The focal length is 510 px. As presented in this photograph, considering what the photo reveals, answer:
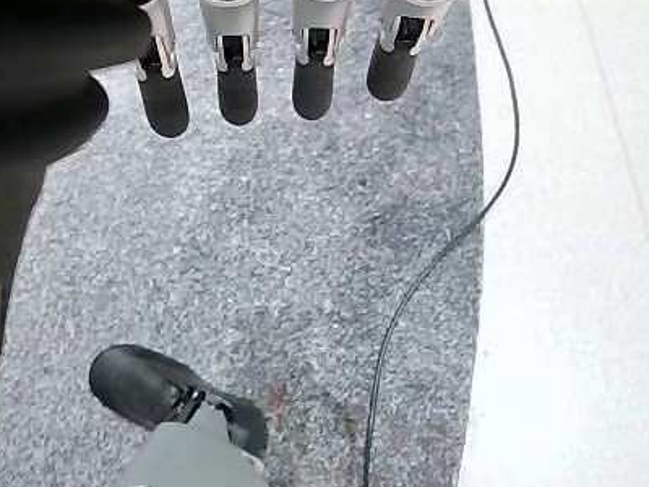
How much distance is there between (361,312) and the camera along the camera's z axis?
611mm

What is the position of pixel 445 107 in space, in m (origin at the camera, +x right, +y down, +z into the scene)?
(0.160, -0.181, 0.697)

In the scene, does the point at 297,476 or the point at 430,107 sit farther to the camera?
the point at 430,107

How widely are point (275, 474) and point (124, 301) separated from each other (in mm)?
251

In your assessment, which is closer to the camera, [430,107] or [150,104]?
[150,104]

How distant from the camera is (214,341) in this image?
1.881 ft

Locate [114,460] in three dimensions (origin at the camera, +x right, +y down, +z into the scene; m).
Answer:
(-0.220, 0.228, 0.526)

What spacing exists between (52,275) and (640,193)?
2.441 ft

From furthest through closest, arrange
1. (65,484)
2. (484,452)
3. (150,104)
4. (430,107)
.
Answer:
(430,107) → (484,452) → (65,484) → (150,104)

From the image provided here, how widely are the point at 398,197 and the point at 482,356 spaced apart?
0.21 m

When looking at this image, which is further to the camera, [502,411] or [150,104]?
[502,411]

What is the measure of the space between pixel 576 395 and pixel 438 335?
0.557 feet

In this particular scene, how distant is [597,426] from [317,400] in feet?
1.05

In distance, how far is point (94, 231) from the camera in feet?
1.90

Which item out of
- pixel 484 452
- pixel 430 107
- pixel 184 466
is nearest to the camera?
pixel 184 466

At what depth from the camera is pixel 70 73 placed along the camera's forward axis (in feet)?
0.20

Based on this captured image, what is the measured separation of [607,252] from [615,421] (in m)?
0.20

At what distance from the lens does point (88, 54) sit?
0.06 m

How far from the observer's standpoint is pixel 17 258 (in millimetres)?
71

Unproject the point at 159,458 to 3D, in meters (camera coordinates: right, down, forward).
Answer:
(-0.083, 0.109, 0.255)

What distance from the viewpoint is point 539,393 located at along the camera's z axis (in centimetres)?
62.7

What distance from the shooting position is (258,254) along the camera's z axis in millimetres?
606

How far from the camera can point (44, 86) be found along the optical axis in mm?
58
